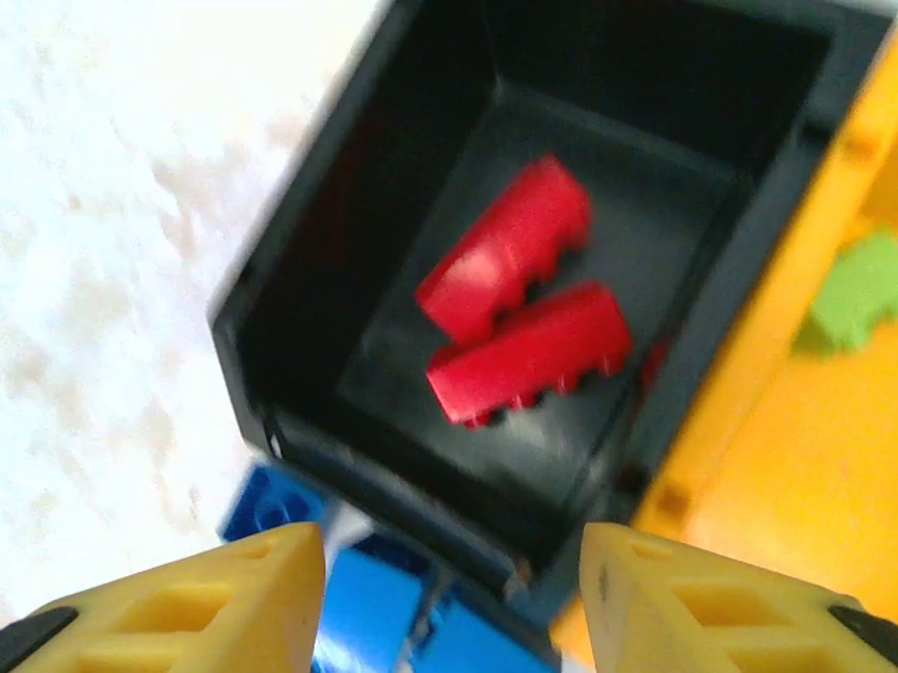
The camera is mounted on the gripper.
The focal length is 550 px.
From the jaws, how far left or right is the blue brick located at [272, 501]? Tell me briefly. Answer: Something like 65 mm to the left.
Report the depth value at the blue brick located at [272, 501]. Answer in a sentence. Answer: The blue brick located at [272, 501] sits about 203 mm away.
